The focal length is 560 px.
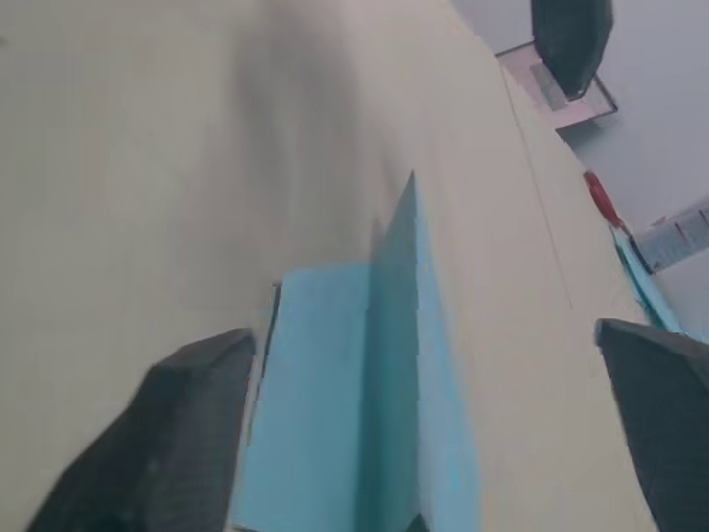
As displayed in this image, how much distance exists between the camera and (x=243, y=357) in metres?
0.097

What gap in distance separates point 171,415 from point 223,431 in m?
0.017

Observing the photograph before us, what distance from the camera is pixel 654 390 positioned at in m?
0.080

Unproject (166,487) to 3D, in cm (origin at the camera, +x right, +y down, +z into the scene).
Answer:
(-2.1, 2.5, 6.3)

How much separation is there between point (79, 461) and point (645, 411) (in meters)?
0.079

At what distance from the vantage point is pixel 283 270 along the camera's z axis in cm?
19.2

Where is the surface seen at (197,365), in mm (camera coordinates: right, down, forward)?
(-22, 14, 79)

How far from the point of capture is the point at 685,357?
73mm

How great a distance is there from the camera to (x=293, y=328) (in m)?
0.179

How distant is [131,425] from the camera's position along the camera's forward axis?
0.221 ft

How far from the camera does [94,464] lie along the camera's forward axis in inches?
2.51

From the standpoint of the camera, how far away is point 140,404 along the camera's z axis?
71 mm

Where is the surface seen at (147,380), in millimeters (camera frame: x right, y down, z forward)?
(-28, 15, 76)

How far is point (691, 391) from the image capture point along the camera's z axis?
0.071 metres
